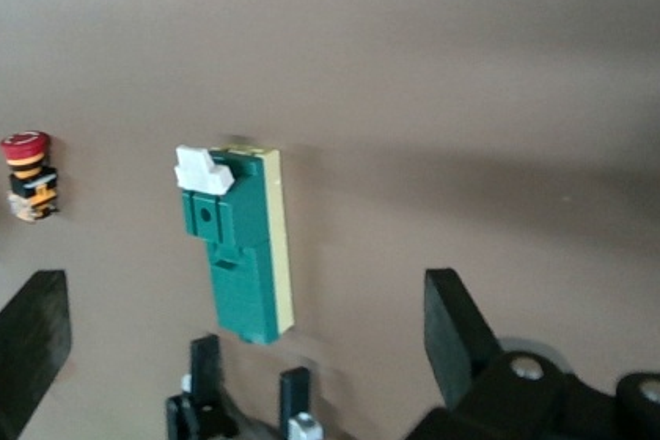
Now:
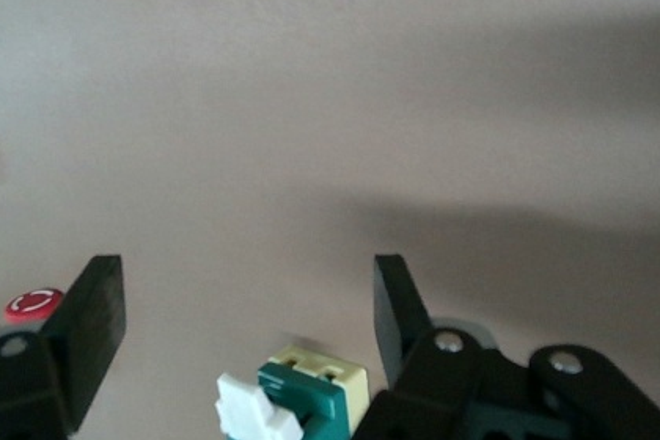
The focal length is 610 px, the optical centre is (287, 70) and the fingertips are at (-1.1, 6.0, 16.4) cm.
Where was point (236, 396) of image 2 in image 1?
[189, 157]
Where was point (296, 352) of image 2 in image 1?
[230, 145]
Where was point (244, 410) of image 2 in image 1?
[195, 165]
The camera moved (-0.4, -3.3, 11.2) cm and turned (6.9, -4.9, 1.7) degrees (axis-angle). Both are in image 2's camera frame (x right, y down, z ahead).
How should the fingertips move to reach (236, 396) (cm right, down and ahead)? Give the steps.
In image 1: (189, 157)
Lens distortion: small
With the camera's turn undone = (189, 157) rotated by (-6.9, 4.9, -1.7) degrees = (244, 235)
Shift in y = 235 - 396 = -161 px
Pixels from centre = 235 - 70 = 165 px
Depth = (focal length × move down - pixels from centre × move ahead) / shift = (610 × (-3.3) - 165 × 11.2) / (-161) = (-2013 - 1848) / (-161) = -3861 / (-161) = 24.0 cm
Right of the camera ≈ -2.0 cm
Down from the camera ≈ 13.0 cm
From the fingertips = (right, down, depth) - fingertips = (-2.0, 13.0, 24.0) - (-1.1, 6.0, 16.4) = (-0.9, 7.0, 7.6) cm
If I closed now, would that point be between the fingertips? no
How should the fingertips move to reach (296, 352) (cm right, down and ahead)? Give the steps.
In image 1: (230, 145)
Lens distortion: small
With the camera's turn undone = (230, 145) rotated by (-6.9, 4.9, -1.7) degrees = (285, 222)
Shift in y = 222 - 352 = -130 px
Pixels from centre = 222 - 70 = 152 px
Depth = (focal length × move down - pixels from centre × move ahead) / shift = (610 × (-3.3) - 152 × 11.2) / (-130) = (-2013 - 1702.4) / (-130) = -3715.4 / (-130) = 28.6 cm
Right of the camera = (x - centre x) × depth / focal length = (296 - 287) × 28.6 / 610 = 0.4 cm
Down from the camera = (y - centre y) × depth / focal length = (352 - 70) × 28.6 / 610 = 13.2 cm
From the fingertips = (right, down, depth) - fingertips = (0.4, 13.2, 28.6) - (-1.1, 6.0, 16.4) = (1.5, 7.2, 12.2) cm
If I closed now, would that point be between the fingertips? no
